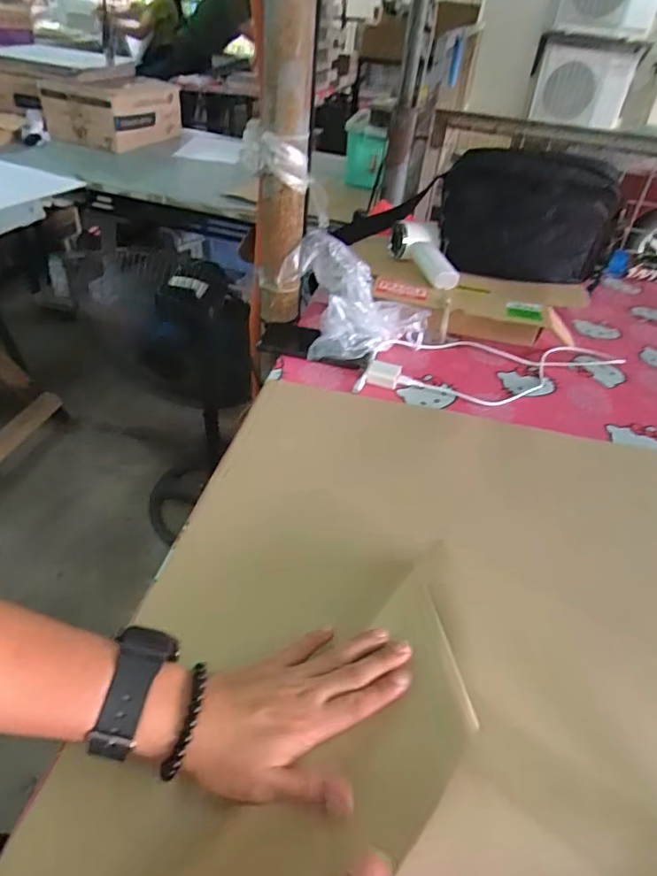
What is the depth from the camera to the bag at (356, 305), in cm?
76.0
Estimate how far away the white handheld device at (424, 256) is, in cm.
84.3
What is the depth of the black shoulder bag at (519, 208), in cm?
81.0
